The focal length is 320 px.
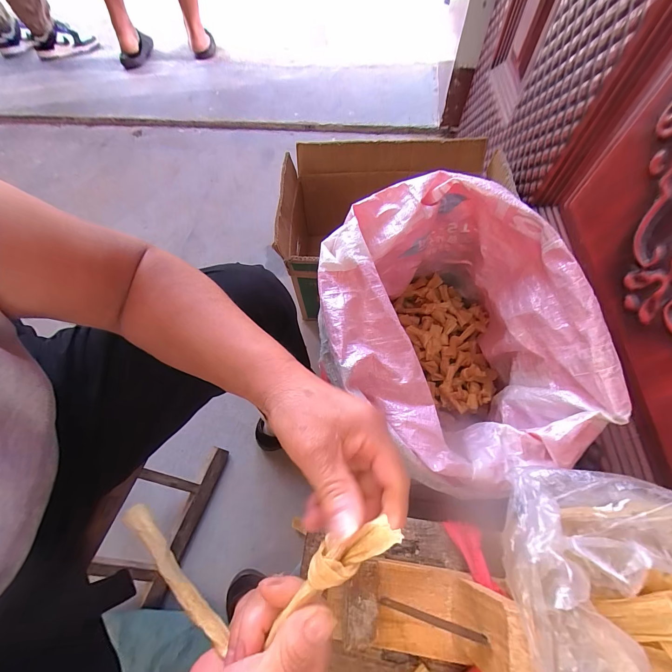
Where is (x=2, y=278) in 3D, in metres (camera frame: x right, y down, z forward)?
(-0.203, -0.035, 0.196)

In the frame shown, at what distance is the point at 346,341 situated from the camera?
1.136 feet

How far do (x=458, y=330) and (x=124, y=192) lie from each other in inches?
46.62

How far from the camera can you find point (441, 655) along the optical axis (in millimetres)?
257

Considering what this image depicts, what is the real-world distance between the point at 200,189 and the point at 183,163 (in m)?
0.141

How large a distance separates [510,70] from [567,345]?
26.88 inches

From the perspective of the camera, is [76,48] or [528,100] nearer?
[528,100]

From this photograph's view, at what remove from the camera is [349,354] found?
34.3 centimetres

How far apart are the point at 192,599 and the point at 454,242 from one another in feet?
1.725

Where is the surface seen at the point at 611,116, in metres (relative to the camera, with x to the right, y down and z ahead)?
(0.367, -0.293, 0.427)

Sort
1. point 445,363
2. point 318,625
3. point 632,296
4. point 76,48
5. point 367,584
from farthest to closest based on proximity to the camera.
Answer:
point 76,48 → point 445,363 → point 632,296 → point 367,584 → point 318,625

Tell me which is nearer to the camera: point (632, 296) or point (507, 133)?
point (632, 296)

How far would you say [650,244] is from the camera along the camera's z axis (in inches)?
14.33

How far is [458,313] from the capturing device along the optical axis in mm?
576

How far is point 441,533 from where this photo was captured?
314 mm

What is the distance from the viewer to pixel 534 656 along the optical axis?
0.182 m

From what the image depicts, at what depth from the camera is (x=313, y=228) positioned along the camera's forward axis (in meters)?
0.907

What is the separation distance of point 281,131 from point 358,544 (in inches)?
51.53

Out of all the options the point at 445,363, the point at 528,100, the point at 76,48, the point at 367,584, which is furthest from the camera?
the point at 76,48

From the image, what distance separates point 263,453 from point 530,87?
2.912 ft

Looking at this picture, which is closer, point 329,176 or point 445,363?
point 445,363

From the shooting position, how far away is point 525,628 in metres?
0.188

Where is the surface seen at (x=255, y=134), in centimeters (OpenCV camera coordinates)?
(-29.5, -74.0, 118.1)
